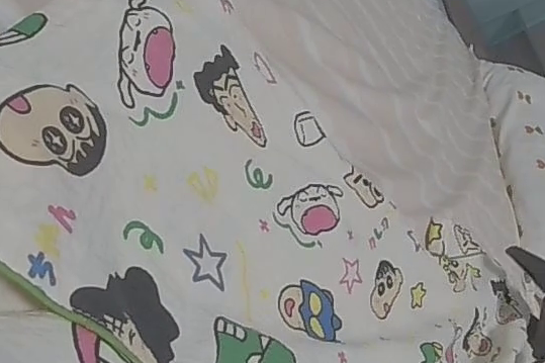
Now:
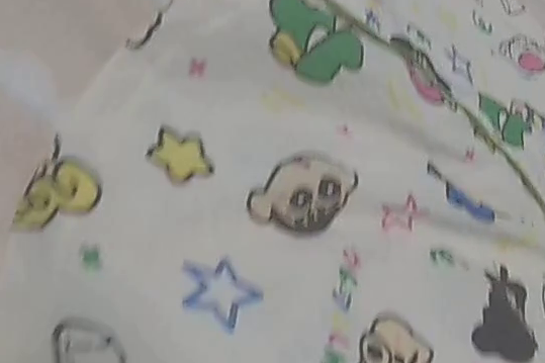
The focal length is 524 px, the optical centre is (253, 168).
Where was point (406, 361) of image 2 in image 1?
out of view
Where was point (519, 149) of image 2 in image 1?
out of view
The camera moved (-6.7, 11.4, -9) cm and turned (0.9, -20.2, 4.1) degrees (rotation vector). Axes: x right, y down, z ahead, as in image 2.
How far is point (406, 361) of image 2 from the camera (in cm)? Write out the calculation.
Same point in image 1: out of view, so can't triangulate
Estimated depth ≈ 19.6 cm
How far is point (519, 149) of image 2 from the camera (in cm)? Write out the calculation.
Same point in image 1: out of view, so can't triangulate
Estimated depth ≈ 29.0 cm
